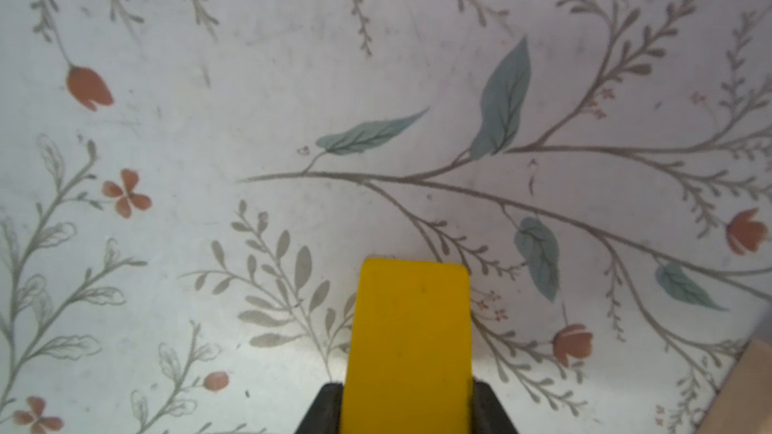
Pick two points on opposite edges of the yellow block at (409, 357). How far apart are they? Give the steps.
True span: about 2.9 cm
Edge pixels: (349, 354), (471, 361)
Span in the image = sqrt((471 - 349)^2 + (361 - 354)^2) = 122 px
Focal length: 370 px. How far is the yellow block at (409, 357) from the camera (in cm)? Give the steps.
Depth = focal length * true span / span in the image = 370 * 2.9 / 122 = 8.8 cm
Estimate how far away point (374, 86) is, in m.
0.094
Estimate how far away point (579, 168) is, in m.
0.097
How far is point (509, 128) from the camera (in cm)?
9.6
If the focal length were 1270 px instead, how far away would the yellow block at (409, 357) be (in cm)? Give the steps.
Depth = focal length * true span / span in the image = 1270 * 2.9 / 122 = 30.2 cm
